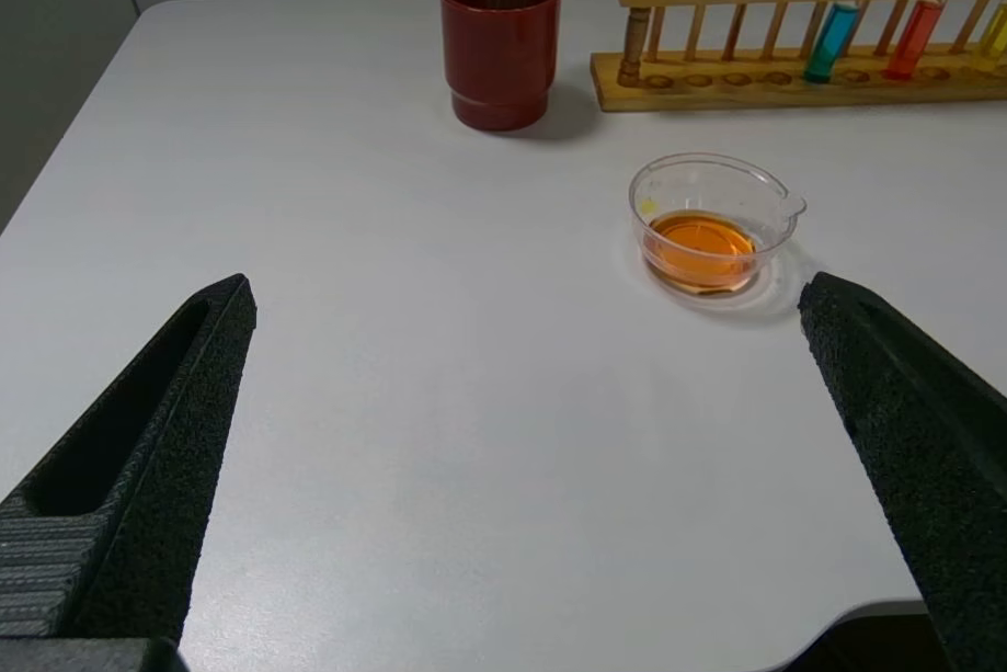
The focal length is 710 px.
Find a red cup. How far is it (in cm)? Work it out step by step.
Location: (501, 38)
Endpoints: (444, 45), (557, 45)
Span in pixels = 557 − 444 = 113 px
Physical span ≈ 7.4 cm
Distance from the camera = focal length × physical span ÷ span in pixels = 710 × 7.4 ÷ 113 = 46.5 cm
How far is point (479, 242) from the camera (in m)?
0.42
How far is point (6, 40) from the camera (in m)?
0.70
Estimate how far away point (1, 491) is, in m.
0.31
